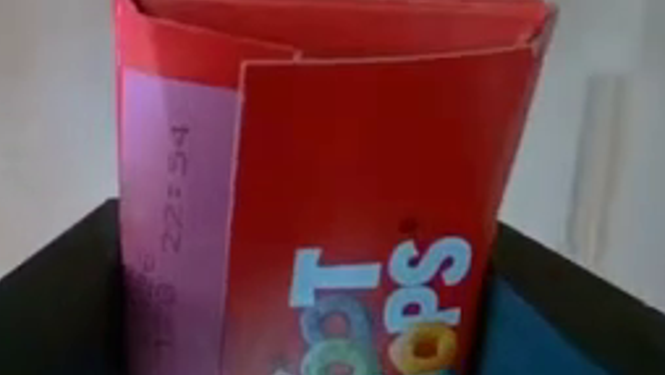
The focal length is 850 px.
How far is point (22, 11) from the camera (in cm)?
21.1
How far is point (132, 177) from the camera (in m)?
0.080
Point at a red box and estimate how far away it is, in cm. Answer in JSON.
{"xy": [328, 45], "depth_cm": 7.3}
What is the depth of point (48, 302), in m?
0.074
